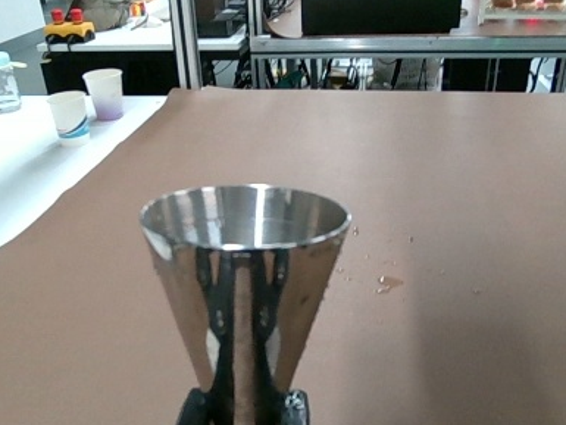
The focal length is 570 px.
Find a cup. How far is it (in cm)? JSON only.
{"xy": [103, 83], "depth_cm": 111.1}
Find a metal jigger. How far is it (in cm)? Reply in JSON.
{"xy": [243, 252], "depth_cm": 10.6}
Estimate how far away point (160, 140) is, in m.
0.992
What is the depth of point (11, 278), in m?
0.623
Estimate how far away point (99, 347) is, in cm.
51.6
